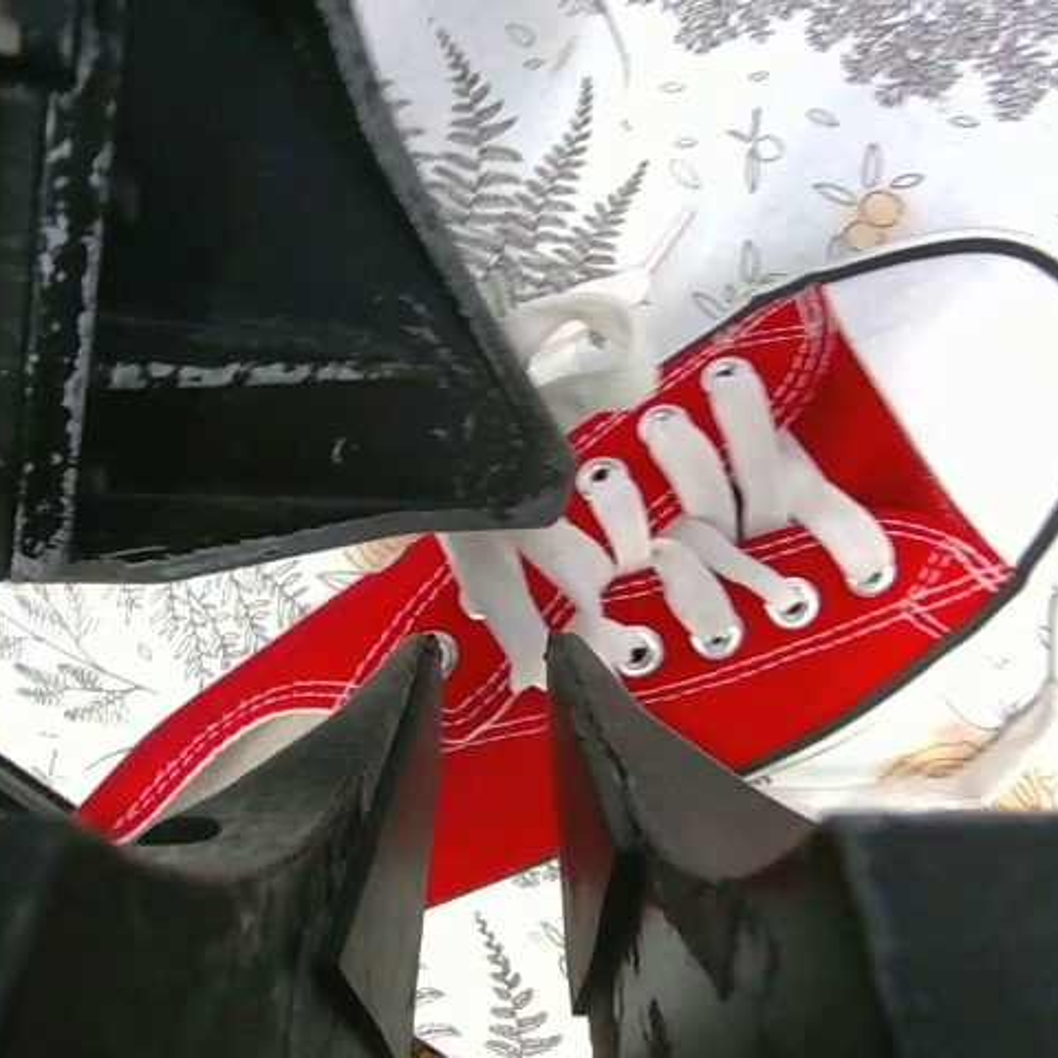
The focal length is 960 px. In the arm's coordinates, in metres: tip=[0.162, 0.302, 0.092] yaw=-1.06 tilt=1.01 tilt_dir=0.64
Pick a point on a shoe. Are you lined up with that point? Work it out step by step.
Shoe: at (840, 474)
Spot straight below the gripper: (524, 656)
Error right in the image ≈ 0.060 m
Error up in the image ≈ 0.034 m
Image right, in the arm's axes = (cos(yaw), sin(yaw)) = (cos(-1.06), sin(-1.06)) = (0.489, -0.872)
Image up, in the arm's axes = (-sin(yaw), cos(yaw)) = (0.872, 0.489)
Move = error right × image right + error up × image up = 0.060 × (0.489, -0.872) + 0.034 × (0.872, 0.489) = (0.059, -0.036) m
Goal = tip + move = (0.162, 0.302) + (0.059, -0.036) = (0.221, 0.266) m
Length of the move = √(0.059² + (-0.036)²) = 0.069 m
Lined up (within 0.02 m)? 0.069 ≥ 0.02, so no
